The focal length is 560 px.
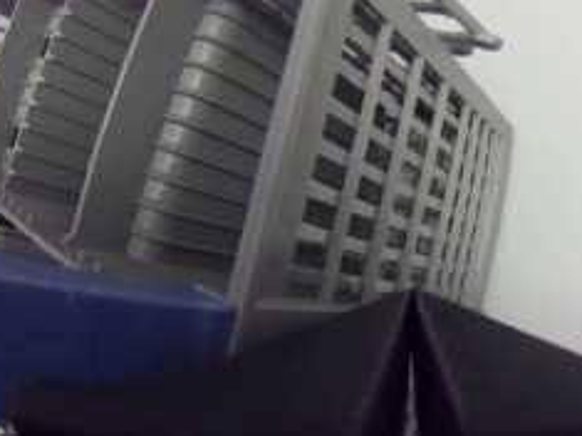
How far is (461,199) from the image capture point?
143 millimetres

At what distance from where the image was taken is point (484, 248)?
0.16 meters

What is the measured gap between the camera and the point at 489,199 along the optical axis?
16.1 centimetres

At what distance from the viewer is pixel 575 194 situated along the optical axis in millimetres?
159

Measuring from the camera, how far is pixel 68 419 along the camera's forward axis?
0.04 m

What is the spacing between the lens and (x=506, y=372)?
0.06m

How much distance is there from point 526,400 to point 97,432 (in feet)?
0.13

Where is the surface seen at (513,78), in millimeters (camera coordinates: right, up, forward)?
(76, 48, 178)

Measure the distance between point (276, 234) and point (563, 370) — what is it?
0.05 meters

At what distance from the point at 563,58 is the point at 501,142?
0.136 feet

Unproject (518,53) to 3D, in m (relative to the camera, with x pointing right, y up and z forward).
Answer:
(0.078, 0.057, 0.178)

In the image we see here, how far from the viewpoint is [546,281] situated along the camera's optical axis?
0.16 meters

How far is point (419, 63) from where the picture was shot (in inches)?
4.56

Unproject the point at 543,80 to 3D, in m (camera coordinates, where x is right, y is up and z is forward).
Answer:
(0.084, 0.046, 0.171)

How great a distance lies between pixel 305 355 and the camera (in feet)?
0.23
